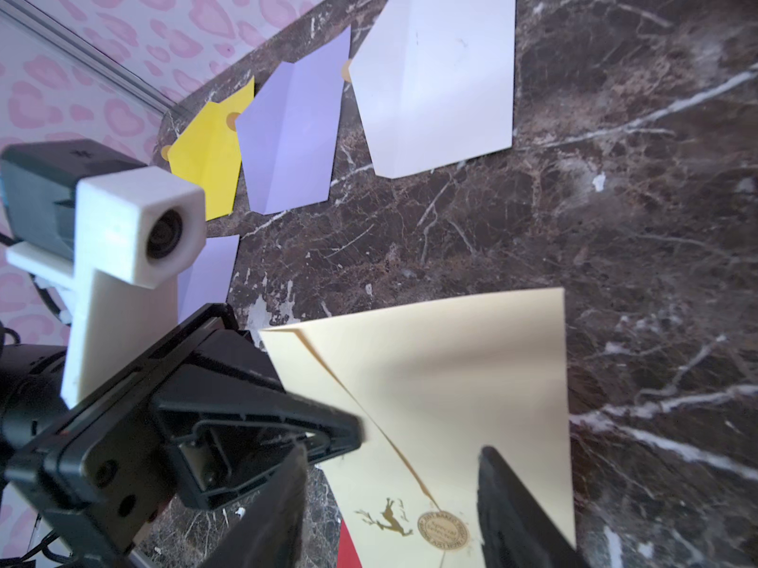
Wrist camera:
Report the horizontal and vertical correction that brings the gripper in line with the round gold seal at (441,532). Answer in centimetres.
Right by 2.3cm; down by 7.3cm.
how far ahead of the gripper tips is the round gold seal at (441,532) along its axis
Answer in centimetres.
Around 2.1cm.
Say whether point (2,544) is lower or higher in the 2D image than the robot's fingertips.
Lower.
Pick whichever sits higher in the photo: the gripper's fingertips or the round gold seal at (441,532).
The gripper's fingertips.
